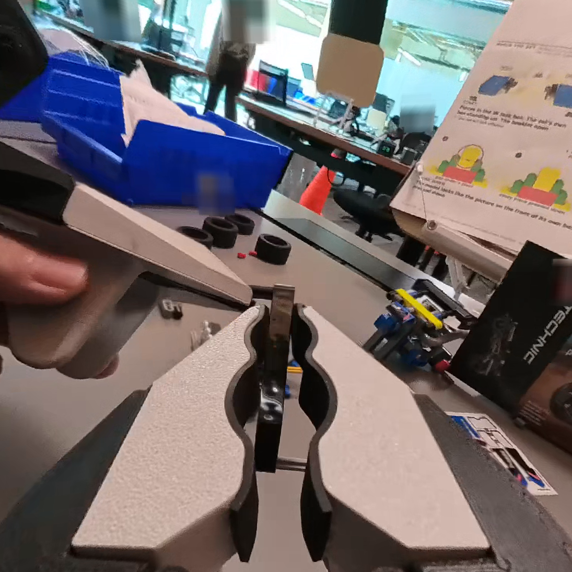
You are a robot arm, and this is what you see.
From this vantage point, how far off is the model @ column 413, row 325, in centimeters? about 36.5 centimeters
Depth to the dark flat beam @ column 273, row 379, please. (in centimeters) about 12.9 centimeters
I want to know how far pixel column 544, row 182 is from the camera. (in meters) about 0.475 meters
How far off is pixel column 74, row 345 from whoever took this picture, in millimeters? about 134 millimeters
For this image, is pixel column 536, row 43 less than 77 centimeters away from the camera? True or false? true
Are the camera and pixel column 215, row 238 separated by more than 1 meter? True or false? false
